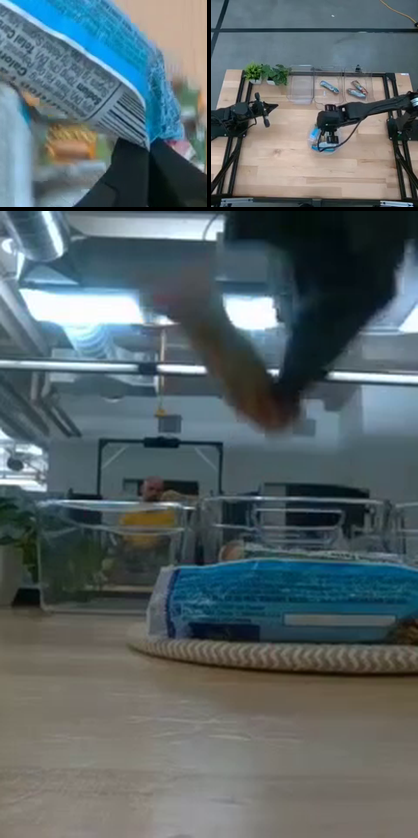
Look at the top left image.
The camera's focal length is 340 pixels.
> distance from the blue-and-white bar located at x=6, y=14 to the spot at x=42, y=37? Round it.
about 1 centimeter
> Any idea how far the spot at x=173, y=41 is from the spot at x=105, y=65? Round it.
about 19 centimeters
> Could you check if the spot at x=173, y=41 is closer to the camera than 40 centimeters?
yes
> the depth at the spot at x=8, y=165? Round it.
about 20 centimeters
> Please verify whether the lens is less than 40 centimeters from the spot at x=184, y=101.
yes
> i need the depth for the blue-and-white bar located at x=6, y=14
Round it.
about 8 centimeters
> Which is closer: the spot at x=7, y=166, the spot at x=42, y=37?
the spot at x=42, y=37
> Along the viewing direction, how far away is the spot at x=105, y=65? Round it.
about 9 centimeters
